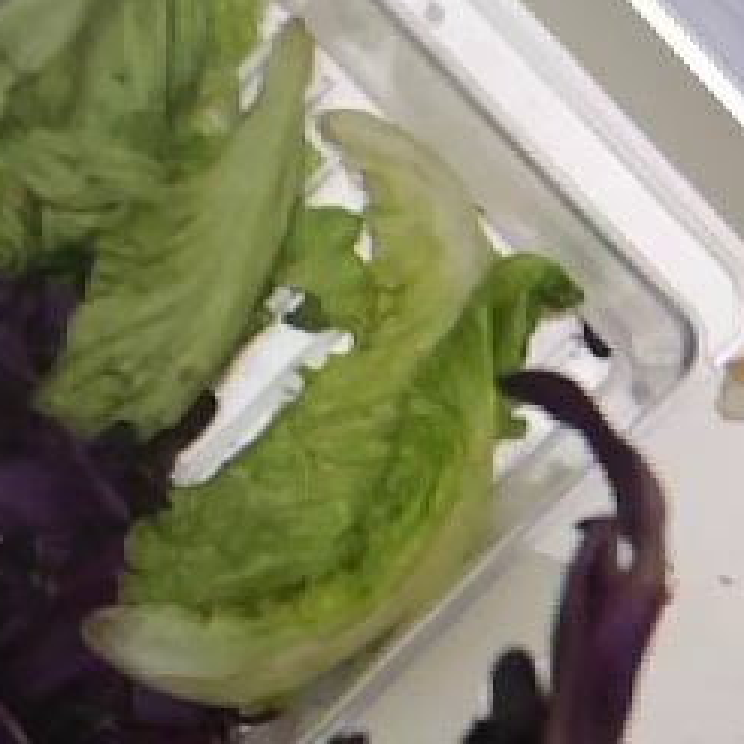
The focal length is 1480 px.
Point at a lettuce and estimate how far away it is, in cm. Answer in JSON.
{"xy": [279, 564], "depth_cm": 26.0}
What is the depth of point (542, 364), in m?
0.28
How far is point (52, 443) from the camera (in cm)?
26.3
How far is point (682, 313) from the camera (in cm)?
28.2
